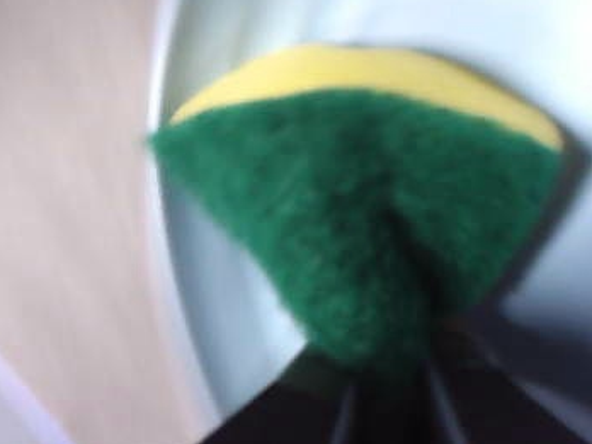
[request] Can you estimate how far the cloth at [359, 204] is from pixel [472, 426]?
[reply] approx 3.6 centimeters
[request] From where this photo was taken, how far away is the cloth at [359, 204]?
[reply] Maybe 11.0 centimeters.
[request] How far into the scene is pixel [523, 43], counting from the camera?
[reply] About 11.3 centimeters from the camera.
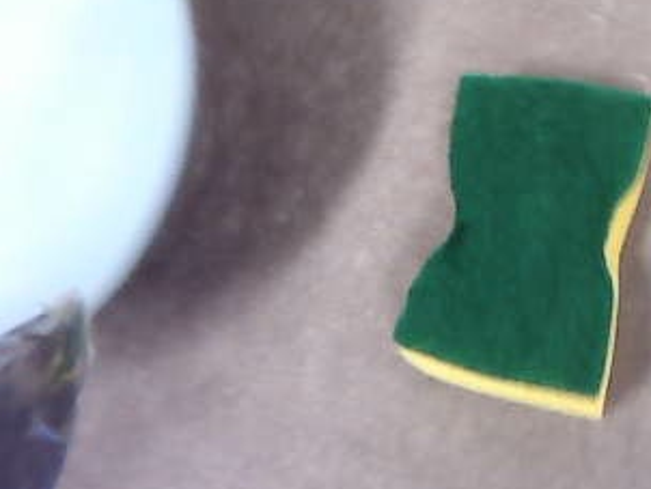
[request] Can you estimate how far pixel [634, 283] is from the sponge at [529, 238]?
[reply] approx 4.4 centimeters
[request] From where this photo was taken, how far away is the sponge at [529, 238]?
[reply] Maybe 30.3 centimeters.
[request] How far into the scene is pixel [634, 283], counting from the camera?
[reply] About 31.9 centimeters from the camera.
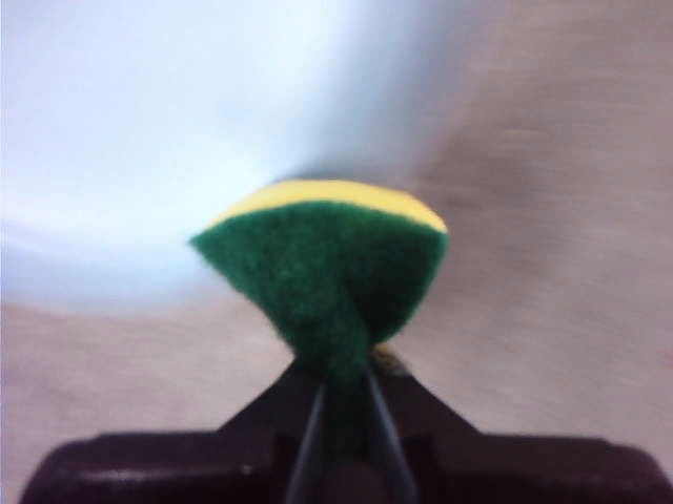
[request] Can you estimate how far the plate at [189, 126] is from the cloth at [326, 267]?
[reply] approx 13.7 centimeters
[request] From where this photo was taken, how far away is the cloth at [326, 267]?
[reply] Maybe 11.1 centimeters.
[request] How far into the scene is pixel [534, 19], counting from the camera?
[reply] About 24.5 centimeters from the camera.
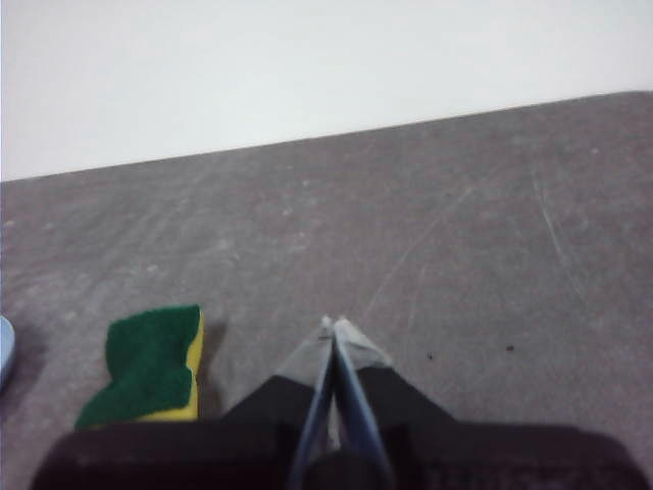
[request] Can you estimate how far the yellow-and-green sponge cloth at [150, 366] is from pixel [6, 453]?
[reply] approx 10.9 centimeters
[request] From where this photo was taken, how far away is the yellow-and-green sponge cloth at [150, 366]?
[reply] Maybe 30.0 centimeters.
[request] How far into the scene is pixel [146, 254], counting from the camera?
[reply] About 50.6 centimeters from the camera.
